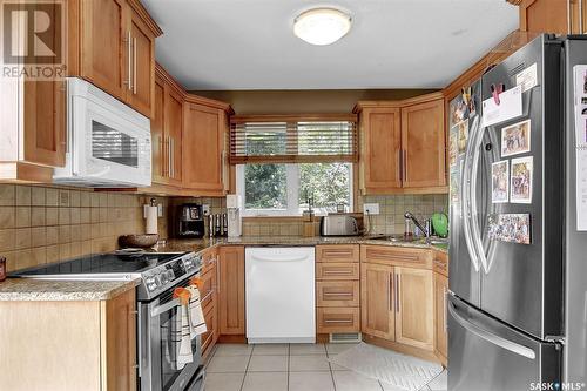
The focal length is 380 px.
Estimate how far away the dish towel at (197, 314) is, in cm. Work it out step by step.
Opposite edges: (191, 285), (199, 335)
Actual size ≈ 28.0 cm
Size in the image = sqrt((199 - 191)^2 + (335 - 285)^2) = 51 px
Distance from the camera = focal length * actual size / size in the image = 380 * 28.0 / 51 = 208.6 cm
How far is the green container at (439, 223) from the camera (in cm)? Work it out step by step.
Opposite edges: (440, 212), (440, 237)
Actual size ≈ 23.3 cm
Size in the image = 237 - 212 = 25 px
Distance from the camera = focal length * actual size / size in the image = 380 * 23.3 / 25 = 354.2 cm
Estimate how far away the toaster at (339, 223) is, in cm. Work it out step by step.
Opposite edges: (320, 226), (358, 226)
Actual size ≈ 37.3 cm
Size in the image = 358 - 320 = 38 px
Distance from the camera = focal length * actual size / size in the image = 380 * 37.3 / 38 = 373.0 cm
